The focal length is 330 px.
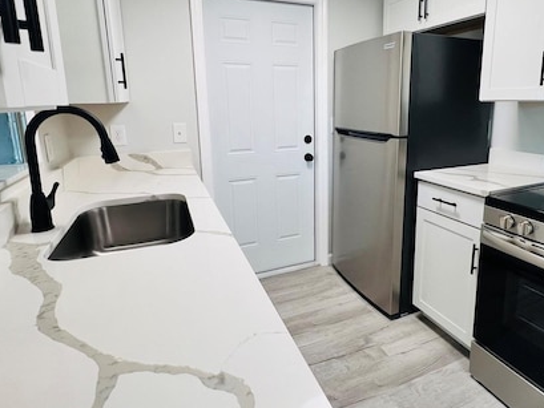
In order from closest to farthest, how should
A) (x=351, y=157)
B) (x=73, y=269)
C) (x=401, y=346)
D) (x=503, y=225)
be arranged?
(x=73, y=269)
(x=503, y=225)
(x=401, y=346)
(x=351, y=157)

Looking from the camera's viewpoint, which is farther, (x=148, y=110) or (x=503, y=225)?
(x=148, y=110)

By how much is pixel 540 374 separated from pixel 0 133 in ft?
7.31

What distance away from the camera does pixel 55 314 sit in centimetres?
72

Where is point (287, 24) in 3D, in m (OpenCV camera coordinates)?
(0.12, -1.32, 2.31)

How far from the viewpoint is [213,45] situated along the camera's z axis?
2229mm

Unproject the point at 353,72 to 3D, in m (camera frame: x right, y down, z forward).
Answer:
(0.55, -0.89, 2.10)

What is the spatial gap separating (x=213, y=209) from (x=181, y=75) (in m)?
1.29

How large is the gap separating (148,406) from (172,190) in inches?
44.8

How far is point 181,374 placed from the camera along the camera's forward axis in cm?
54

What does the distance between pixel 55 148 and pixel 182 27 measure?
40.1 inches

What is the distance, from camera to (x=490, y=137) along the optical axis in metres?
1.98

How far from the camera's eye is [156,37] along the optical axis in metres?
2.07

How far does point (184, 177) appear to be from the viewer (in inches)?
71.7

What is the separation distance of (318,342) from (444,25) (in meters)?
2.07

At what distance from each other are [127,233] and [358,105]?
1505mm

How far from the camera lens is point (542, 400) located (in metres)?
1.30

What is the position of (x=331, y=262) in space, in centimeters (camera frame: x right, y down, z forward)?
(52, 47, 283)

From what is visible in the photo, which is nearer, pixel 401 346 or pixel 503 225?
pixel 503 225

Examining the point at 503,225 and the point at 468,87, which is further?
the point at 468,87

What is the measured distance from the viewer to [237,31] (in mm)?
2240

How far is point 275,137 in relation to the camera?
2.51m

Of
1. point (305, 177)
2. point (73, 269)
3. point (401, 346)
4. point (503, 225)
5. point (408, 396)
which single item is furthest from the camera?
point (305, 177)
